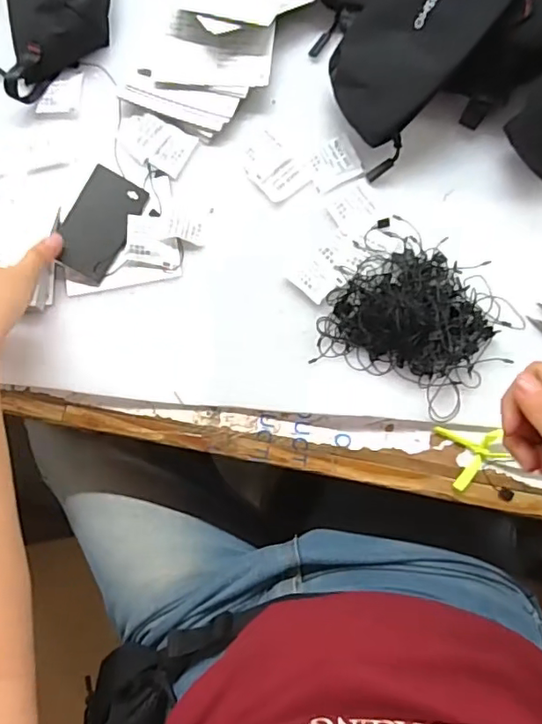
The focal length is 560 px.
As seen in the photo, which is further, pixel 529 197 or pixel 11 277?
pixel 529 197

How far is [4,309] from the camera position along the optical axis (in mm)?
401

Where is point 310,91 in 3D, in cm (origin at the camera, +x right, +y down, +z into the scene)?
(3.4, -23.2, 50.9)

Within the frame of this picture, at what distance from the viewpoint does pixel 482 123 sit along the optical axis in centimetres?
48.1

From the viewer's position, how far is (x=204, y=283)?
0.480 m

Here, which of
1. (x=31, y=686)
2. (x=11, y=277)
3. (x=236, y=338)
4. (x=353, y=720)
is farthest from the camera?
(x=236, y=338)

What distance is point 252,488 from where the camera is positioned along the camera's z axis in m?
1.160

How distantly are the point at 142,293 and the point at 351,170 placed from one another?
204 mm

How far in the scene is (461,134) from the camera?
48.4 centimetres

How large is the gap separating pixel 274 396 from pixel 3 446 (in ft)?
0.660

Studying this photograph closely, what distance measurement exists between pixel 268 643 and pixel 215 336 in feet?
0.787

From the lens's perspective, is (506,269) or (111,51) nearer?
(506,269)

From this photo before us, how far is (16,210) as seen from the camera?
48.9 cm

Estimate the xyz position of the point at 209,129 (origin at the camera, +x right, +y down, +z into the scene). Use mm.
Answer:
(-52, -198, 502)

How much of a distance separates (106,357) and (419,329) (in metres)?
0.255

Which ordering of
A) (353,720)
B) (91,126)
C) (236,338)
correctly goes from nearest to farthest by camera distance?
(353,720) → (236,338) → (91,126)

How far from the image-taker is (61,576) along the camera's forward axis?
671mm

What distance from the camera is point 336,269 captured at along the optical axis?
460 mm

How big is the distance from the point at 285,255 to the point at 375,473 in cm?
19.2

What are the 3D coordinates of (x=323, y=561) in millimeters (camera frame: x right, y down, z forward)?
(43, 165, 448)

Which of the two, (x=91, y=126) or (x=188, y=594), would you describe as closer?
(x=188, y=594)

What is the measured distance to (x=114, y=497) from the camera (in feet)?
1.709

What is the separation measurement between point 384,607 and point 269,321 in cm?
23.5
